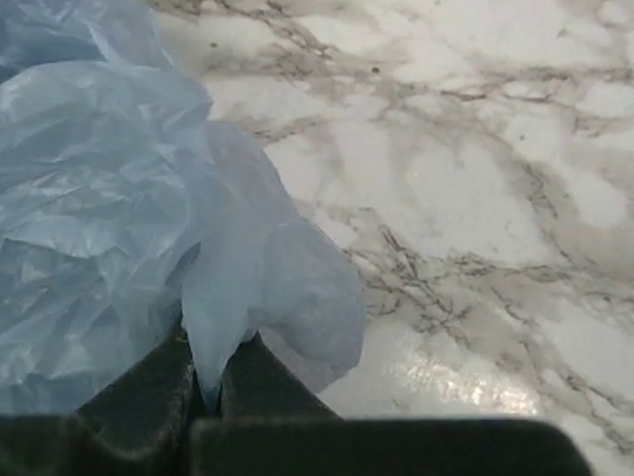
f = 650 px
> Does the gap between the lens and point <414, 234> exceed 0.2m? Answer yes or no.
yes
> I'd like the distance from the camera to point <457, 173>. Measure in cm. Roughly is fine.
Close to 45cm.
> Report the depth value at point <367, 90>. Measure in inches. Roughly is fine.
About 19in.
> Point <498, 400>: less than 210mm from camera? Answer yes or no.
no
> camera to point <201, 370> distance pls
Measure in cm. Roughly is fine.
Approximately 10cm.
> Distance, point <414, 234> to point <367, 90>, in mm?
I'd say 111mm.
